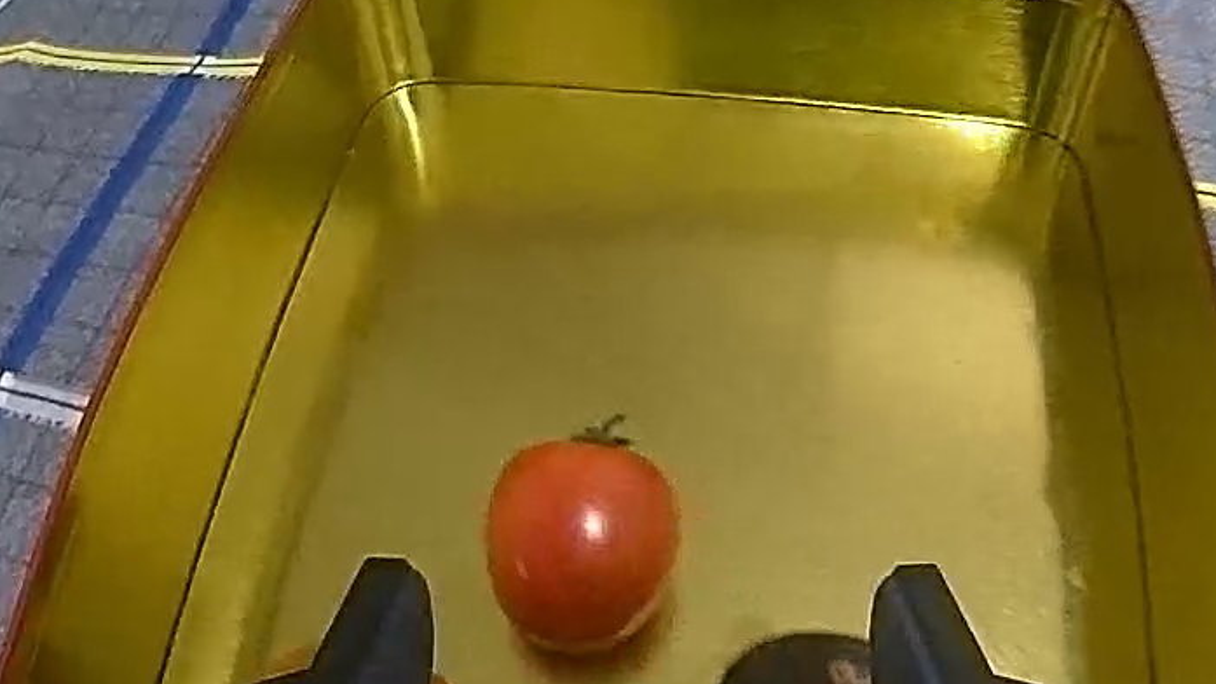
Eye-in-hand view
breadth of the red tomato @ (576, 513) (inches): 1.2
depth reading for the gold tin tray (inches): 9.2
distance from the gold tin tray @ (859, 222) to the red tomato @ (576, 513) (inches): 4.1
